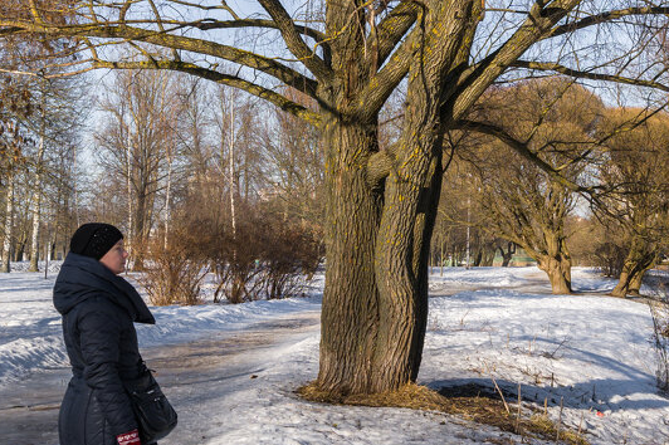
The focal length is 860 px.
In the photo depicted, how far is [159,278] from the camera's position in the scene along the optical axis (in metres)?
22.5

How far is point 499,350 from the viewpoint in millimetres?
12485

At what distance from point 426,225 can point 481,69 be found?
1.59 metres

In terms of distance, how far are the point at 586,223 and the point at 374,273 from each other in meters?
29.5

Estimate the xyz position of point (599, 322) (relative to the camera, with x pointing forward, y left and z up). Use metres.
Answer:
(17.49, -5.59, -2.12)

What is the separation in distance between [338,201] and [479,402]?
8.13 feet

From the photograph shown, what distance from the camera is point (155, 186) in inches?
1649

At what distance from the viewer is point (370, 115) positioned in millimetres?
8098

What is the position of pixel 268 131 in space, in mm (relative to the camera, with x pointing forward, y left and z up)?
(43566, 3135, 4532)

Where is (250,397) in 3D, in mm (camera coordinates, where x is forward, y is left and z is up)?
(8995, 824, -1799)

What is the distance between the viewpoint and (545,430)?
7.83 meters

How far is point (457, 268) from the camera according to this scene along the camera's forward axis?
5019 centimetres

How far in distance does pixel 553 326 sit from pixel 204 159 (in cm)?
2367

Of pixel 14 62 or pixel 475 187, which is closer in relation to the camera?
pixel 14 62

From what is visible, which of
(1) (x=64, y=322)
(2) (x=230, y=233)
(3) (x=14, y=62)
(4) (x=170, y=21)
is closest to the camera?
(1) (x=64, y=322)

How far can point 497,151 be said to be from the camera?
56.5ft

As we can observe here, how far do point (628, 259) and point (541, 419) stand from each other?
61.9 ft

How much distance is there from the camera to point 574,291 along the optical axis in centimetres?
2782

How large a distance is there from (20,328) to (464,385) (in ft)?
31.9

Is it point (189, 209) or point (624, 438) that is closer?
point (624, 438)

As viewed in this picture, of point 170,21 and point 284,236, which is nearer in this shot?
point 170,21

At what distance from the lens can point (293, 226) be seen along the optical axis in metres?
26.9

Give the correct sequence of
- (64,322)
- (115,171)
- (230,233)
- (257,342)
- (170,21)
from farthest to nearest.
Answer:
(115,171), (230,233), (257,342), (170,21), (64,322)
